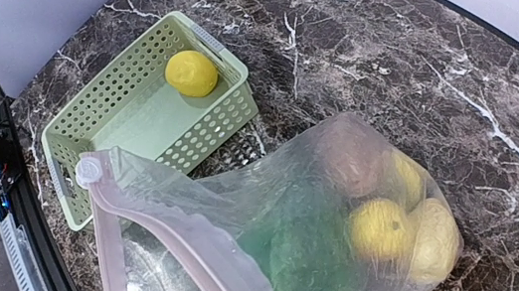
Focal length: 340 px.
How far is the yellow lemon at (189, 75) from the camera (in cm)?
47.9
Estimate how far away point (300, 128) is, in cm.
43.0
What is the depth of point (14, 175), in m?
0.584
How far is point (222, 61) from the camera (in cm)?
43.7
